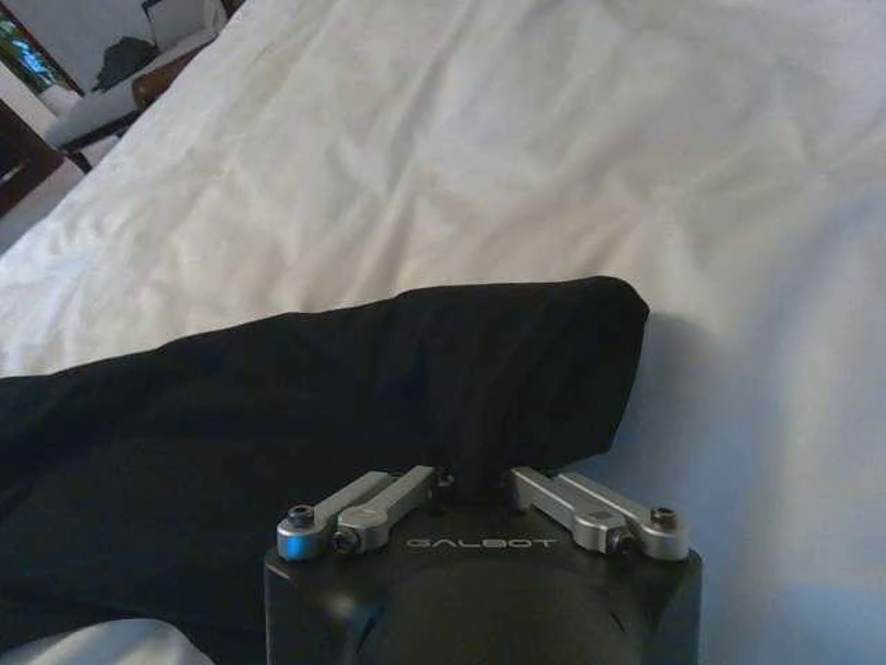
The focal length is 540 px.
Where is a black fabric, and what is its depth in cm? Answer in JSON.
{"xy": [130, 54], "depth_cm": 338.0}
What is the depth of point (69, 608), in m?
0.271
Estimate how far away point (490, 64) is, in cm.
46.3
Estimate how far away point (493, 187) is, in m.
0.369
